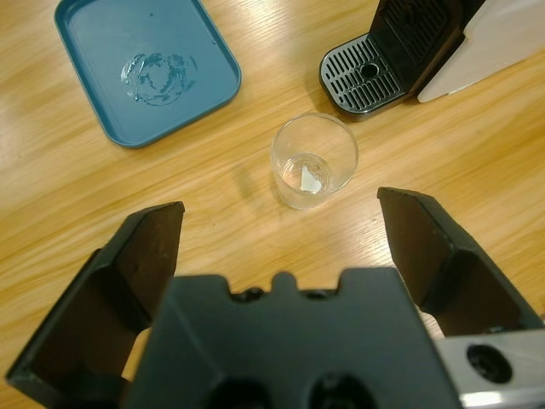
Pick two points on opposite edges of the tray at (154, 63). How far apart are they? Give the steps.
Actual size ≈ 17.1 cm
Opposite edges: (81, 83), (211, 21)
Apparent size = √((211 − 81)² + (83 − 21)²) = 144 px
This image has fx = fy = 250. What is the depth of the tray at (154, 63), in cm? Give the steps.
Distance from the camera = focal length × actual size / apparent size = 250 × 17.1 / 144 = 29.7 cm
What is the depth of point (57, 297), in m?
0.269
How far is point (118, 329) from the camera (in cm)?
7.8
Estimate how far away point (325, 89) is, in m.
0.279
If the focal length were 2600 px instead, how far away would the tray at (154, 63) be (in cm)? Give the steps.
Distance from the camera = focal length × actual size / apparent size = 2600 × 17.1 / 144 = 308.8 cm
